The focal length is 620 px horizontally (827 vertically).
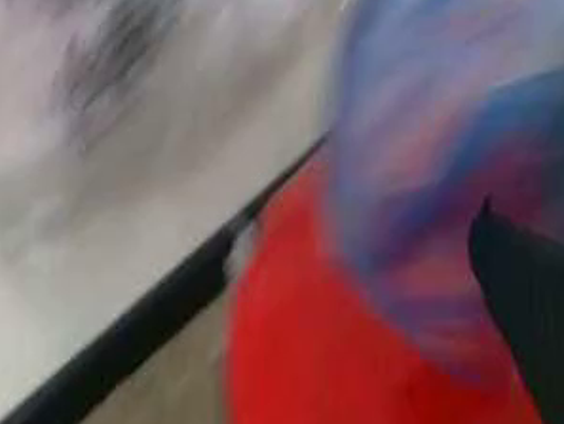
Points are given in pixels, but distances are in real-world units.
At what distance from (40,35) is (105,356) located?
0.860 feet

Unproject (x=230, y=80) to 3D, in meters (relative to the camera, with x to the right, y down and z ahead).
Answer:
(-0.036, -0.067, 0.421)

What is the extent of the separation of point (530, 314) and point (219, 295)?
0.47 metres

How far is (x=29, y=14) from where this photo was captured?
0.30 m

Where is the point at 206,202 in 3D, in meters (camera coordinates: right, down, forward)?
(-0.067, -0.006, 0.537)

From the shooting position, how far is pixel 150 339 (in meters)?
0.55

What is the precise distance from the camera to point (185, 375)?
54.2cm

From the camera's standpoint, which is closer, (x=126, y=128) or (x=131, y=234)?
(x=126, y=128)

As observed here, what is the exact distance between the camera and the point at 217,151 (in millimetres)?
524

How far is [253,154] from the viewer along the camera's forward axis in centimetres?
55.5

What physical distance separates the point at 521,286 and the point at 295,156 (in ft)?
1.56

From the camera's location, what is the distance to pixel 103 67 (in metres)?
0.34

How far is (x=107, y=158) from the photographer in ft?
1.16

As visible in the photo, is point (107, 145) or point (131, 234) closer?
point (107, 145)

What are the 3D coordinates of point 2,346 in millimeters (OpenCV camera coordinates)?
(-213, 78, 443)

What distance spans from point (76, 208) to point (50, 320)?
0.15 m

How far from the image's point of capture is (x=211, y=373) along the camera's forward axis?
54.1 cm

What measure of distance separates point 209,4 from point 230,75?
4.1 cm

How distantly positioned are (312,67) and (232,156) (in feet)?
0.31

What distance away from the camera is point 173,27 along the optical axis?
1.219 ft
